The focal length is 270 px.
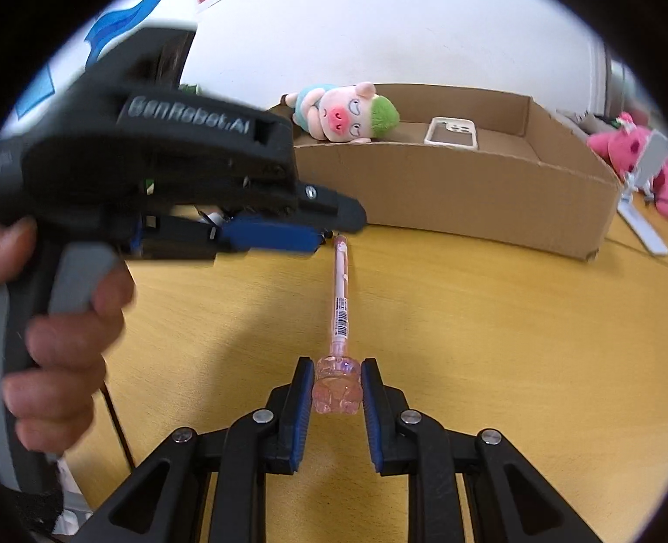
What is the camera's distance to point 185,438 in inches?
2.32

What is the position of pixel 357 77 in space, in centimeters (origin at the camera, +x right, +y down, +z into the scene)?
(8.4, -71.9, 79.6)

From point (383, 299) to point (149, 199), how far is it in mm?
144

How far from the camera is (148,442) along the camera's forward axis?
0.122 meters

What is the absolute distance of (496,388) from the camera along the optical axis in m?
0.114

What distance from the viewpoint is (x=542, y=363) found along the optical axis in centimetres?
11.5

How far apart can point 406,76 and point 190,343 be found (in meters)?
0.993

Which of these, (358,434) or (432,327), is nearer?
(358,434)

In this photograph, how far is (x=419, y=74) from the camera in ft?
2.322

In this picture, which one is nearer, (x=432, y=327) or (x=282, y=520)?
(x=282, y=520)

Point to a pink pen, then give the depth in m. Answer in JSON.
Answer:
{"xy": [340, 306], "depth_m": 0.140}

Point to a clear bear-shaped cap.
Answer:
(336,387)

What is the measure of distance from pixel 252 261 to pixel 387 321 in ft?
0.430

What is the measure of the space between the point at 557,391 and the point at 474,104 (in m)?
0.455

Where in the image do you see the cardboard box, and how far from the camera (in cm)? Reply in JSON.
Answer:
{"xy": [465, 198], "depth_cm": 16.9}

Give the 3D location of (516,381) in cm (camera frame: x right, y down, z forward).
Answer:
(10.1, 5.8, 11.3)

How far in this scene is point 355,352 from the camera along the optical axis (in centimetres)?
14.9

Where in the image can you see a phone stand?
(643, 226)

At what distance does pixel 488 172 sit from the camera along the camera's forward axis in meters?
0.145

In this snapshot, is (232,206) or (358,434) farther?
(358,434)

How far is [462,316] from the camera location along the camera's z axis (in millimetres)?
150
